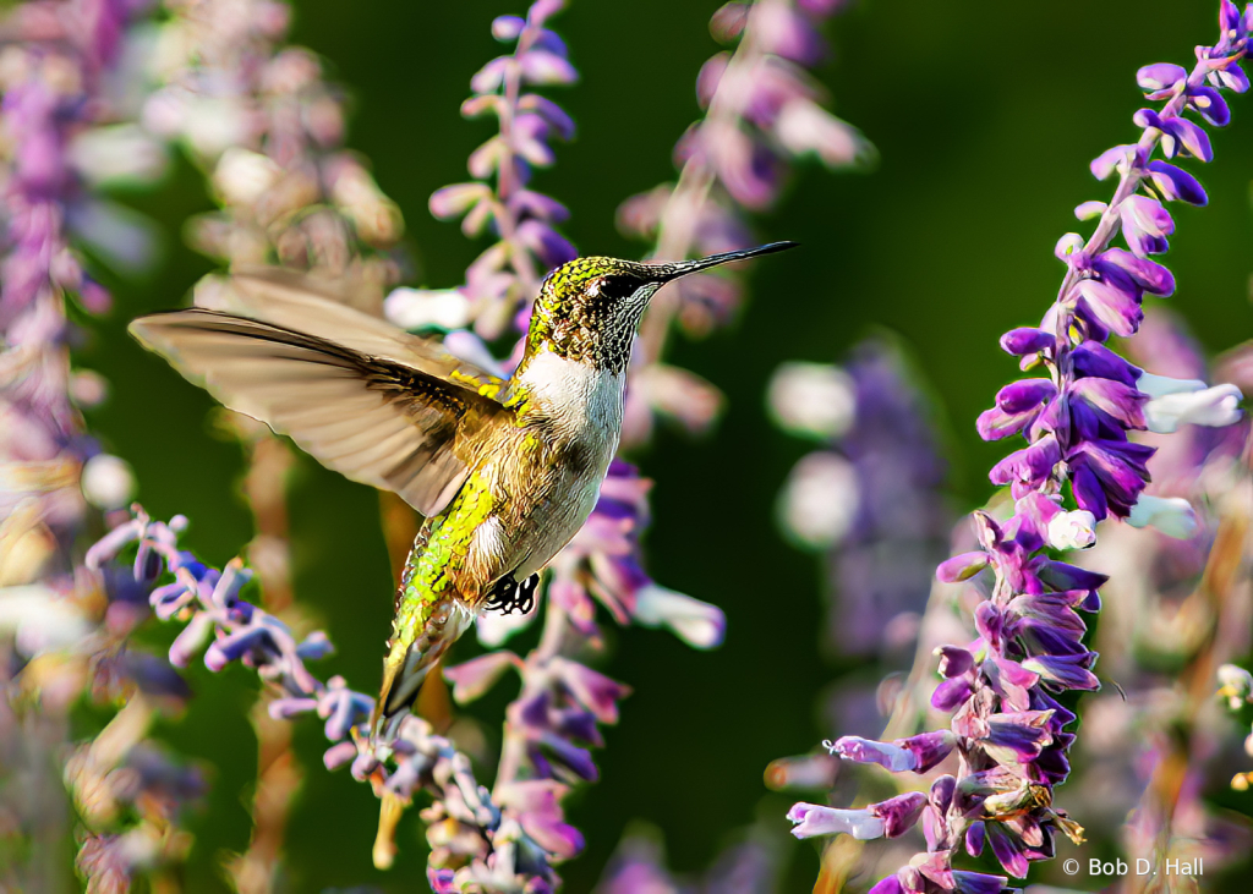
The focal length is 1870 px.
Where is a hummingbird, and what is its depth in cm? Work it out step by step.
Location: (439, 427)
Endpoints: (129, 327), (606, 462)
Size in pixels = sqrt((606 - 129)**2 + (462 - 327)**2) = 496 px
True size ~ 6.5 cm
Depth = focal length * true size / size in pixels = 1870 * 6.5 / 496 = 24.5 cm
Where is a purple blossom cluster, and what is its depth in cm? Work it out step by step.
Location: (865, 491)
Endpoints: (852, 351), (887, 651)
Size in pixels = sqrt((887 - 852)**2 + (651 - 351)**2) = 302 px
True size ~ 4.6 cm
Depth = focal length * true size / size in pixels = 1870 * 4.6 / 302 = 28.5 cm
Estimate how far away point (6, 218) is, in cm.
26.3
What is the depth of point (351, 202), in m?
0.29
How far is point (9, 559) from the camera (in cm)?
23.4
